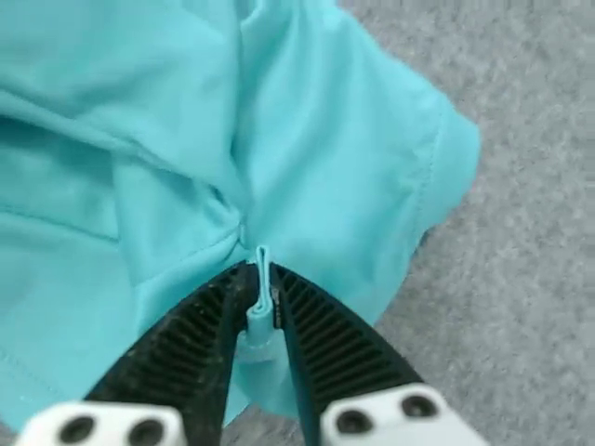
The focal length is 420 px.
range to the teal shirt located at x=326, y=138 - 16 centimeters
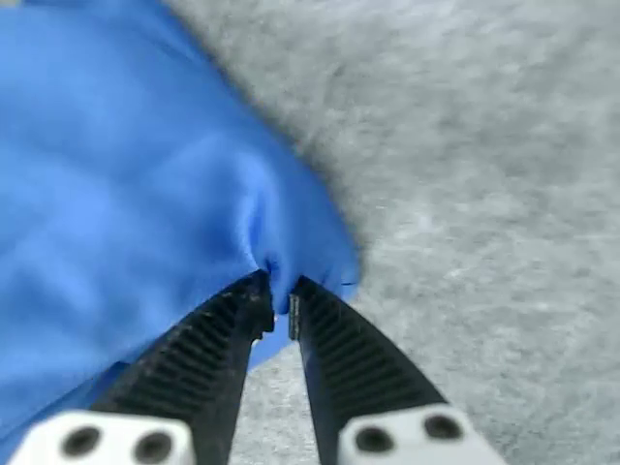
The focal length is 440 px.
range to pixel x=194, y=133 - 14 centimeters
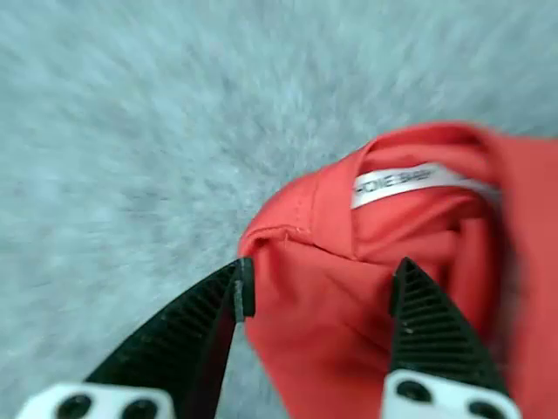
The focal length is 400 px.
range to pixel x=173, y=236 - 13 centimeters
